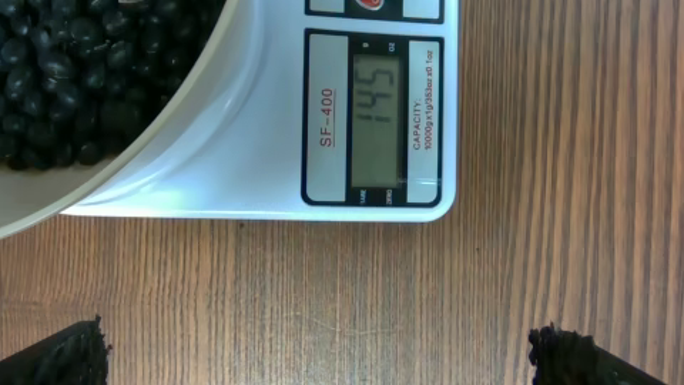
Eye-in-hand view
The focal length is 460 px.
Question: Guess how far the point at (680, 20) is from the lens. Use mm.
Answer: 203 mm

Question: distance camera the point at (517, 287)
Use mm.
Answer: 202 mm

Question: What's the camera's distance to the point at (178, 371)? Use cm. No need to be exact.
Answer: 20 cm

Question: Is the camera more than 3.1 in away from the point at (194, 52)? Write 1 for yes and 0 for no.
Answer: 1

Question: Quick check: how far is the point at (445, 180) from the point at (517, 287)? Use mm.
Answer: 61 mm

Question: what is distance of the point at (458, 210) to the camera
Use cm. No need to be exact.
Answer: 20 cm

